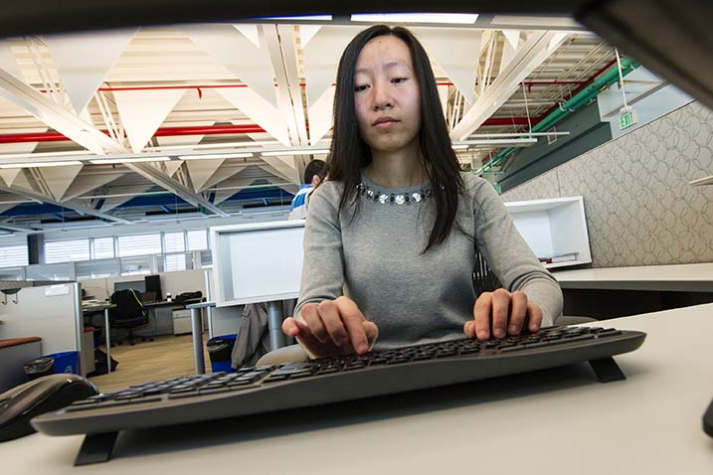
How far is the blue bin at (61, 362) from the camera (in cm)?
466.4
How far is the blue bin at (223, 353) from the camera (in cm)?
351.4
